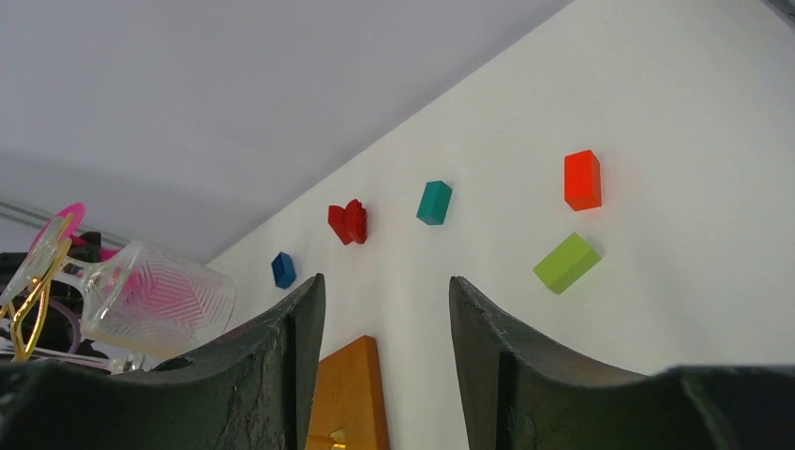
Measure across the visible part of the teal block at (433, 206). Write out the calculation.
Real size ≈ 5.6 cm
Edges: (428, 224), (441, 181)
Size in the image = sqrt((441 - 428)^2 + (224 - 181)^2) = 45 px
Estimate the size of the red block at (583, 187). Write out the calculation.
Real size ≈ 5.5 cm
Edges: (583, 151), (583, 209)
Size in the image = 209 - 151 = 58 px
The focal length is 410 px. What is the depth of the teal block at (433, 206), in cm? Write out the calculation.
Depth = focal length * real size / size in the image = 410 * 5.6 / 45 = 51.0 cm
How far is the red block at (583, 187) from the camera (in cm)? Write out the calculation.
Depth = focal length * real size / size in the image = 410 * 5.5 / 58 = 38.9 cm
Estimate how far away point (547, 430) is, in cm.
5.7
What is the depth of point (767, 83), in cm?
32.2
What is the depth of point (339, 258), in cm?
62.8
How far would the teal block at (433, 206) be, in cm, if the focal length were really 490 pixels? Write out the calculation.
Depth = focal length * real size / size in the image = 490 * 5.6 / 45 = 61.0 cm
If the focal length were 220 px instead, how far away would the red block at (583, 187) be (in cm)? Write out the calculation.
Depth = focal length * real size / size in the image = 220 * 5.5 / 58 = 20.9 cm
